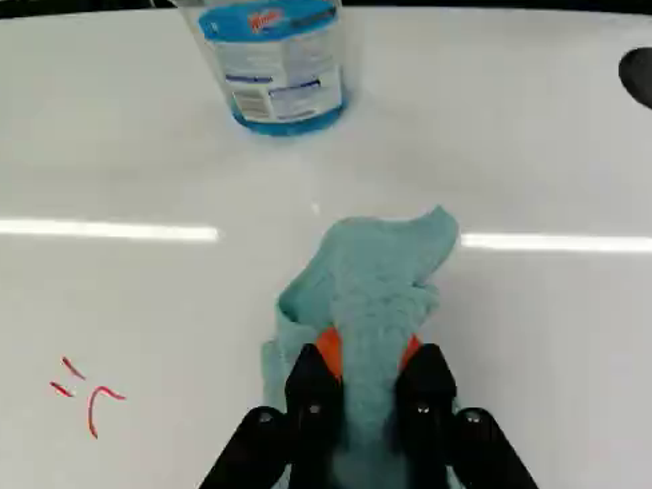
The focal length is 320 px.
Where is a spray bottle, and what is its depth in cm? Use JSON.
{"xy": [277, 62], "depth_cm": 23.5}
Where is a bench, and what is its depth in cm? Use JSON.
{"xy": [567, 389], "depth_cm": 25.3}
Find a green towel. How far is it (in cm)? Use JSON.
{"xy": [373, 270], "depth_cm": 13.8}
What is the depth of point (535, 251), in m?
0.282
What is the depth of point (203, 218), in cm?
28.7
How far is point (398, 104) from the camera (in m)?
0.321
